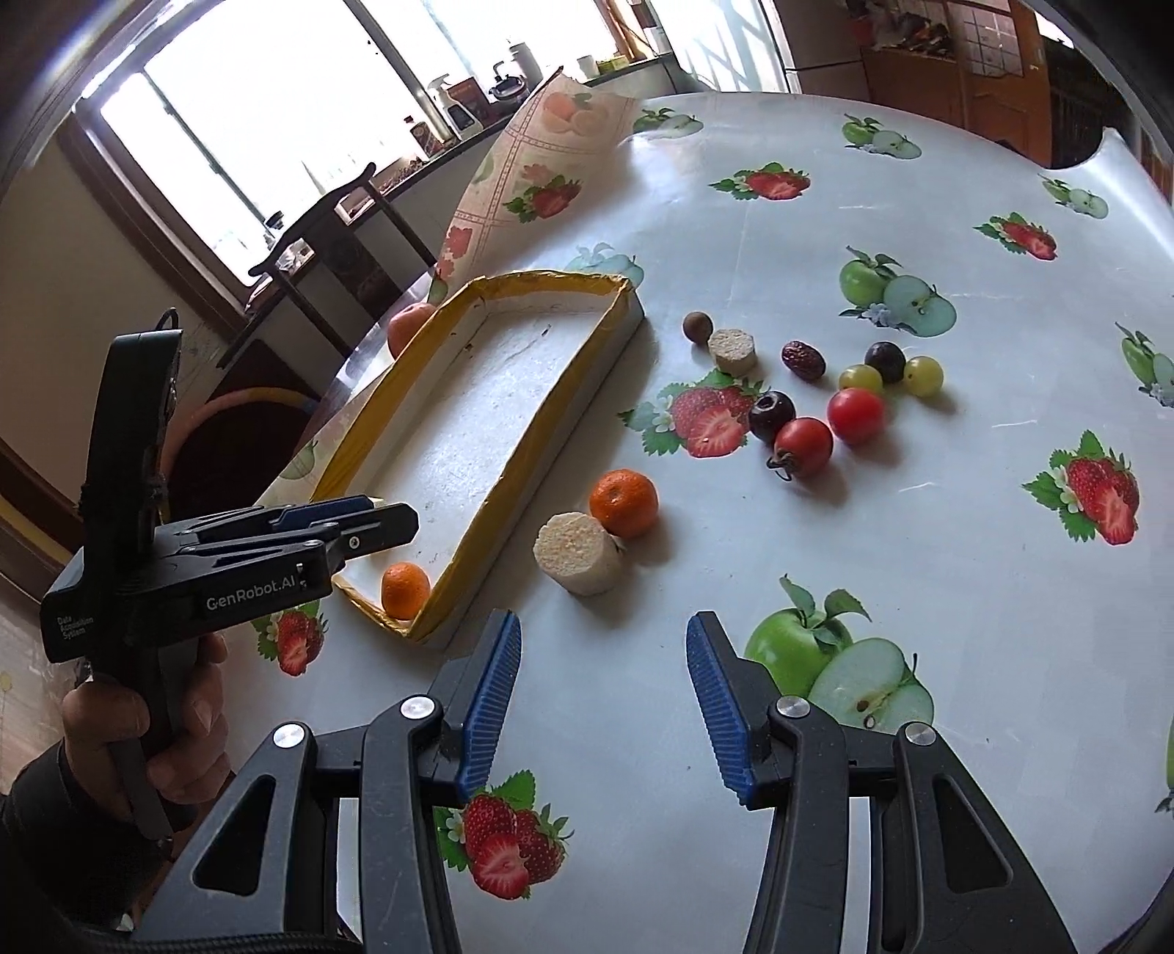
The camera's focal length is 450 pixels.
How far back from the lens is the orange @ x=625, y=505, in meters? about 0.229 m
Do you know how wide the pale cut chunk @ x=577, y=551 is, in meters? about 0.046 m
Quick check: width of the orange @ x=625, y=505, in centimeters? about 3.7 cm
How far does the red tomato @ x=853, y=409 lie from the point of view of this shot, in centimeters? about 20.4 cm
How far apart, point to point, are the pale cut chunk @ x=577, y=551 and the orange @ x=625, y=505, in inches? about 1.3 in
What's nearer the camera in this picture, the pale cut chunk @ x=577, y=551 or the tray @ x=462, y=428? the pale cut chunk
